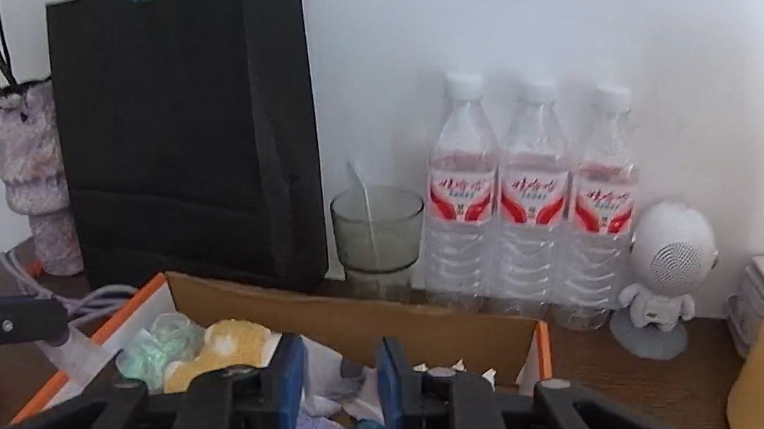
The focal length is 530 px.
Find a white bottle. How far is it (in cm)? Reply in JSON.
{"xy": [465, 153], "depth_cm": 42.1}
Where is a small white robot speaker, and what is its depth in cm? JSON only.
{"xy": [673, 242], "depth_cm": 36.9}
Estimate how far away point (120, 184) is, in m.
0.483
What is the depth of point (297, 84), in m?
0.459
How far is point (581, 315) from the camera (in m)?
0.444
